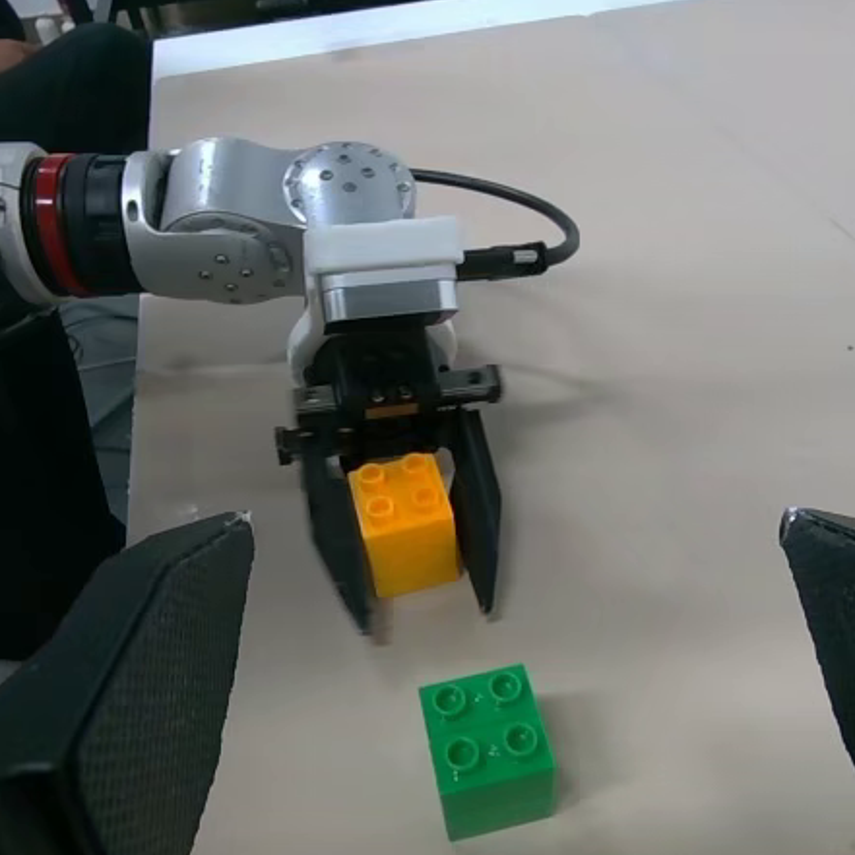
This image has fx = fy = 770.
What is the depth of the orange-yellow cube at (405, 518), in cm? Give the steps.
True span: about 4.6 cm
Endpoints: (392, 462), (422, 588)
Span in pixels = sqrt((422 - 392)^2 + (588 - 462)^2) = 130 px
Depth = focal length * true span / span in pixels = 770 * 4.6 / 130 = 27.2 cm
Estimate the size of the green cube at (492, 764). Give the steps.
True span: about 4.3 cm
Endpoints: (472, 675), (507, 824)
Span in pixels = sqrt((507 - 472)^2 + (824 - 675)^2) = 153 px
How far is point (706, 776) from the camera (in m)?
0.216
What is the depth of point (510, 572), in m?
0.278
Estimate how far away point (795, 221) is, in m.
0.416
